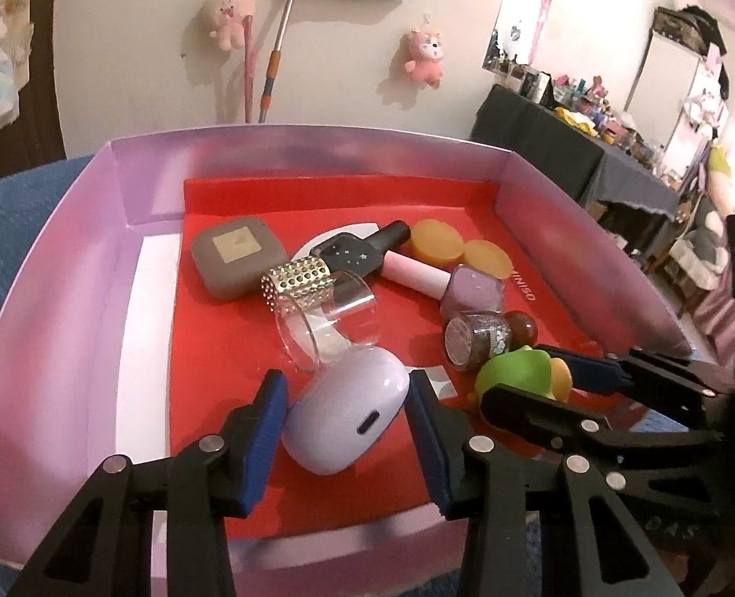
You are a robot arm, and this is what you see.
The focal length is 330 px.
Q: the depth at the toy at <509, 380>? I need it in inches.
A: roughly 5 in
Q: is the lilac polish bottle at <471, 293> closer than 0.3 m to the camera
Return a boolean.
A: true
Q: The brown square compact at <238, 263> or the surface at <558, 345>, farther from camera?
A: the surface at <558, 345>
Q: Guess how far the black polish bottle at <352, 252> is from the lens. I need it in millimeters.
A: roughly 187 mm
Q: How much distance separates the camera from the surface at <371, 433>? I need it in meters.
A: roughly 0.10 m
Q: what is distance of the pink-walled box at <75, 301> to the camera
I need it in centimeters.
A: roughly 12 cm
